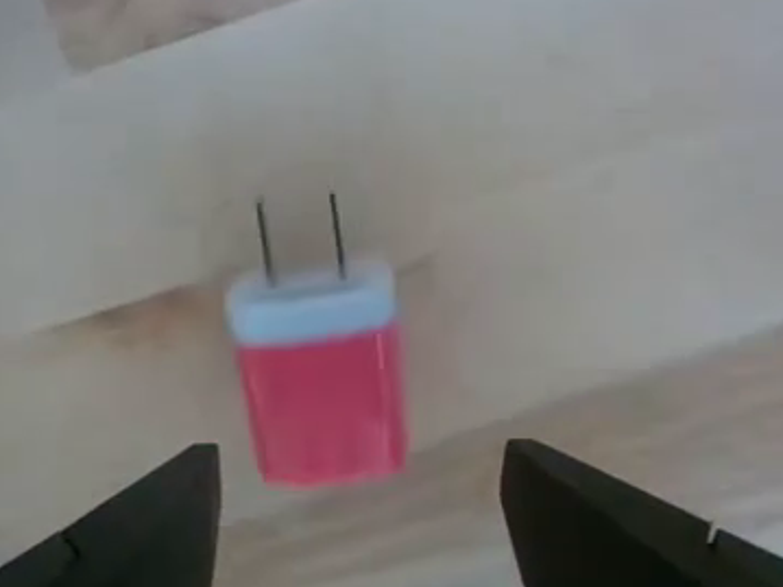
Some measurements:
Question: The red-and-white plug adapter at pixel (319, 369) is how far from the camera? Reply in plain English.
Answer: Roughly 12.2cm from the viewpoint.

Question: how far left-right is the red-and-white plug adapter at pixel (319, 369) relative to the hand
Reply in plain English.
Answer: About 0.8cm left, I think.

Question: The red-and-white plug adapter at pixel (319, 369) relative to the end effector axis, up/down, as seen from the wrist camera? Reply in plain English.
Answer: Go 1.0cm up.

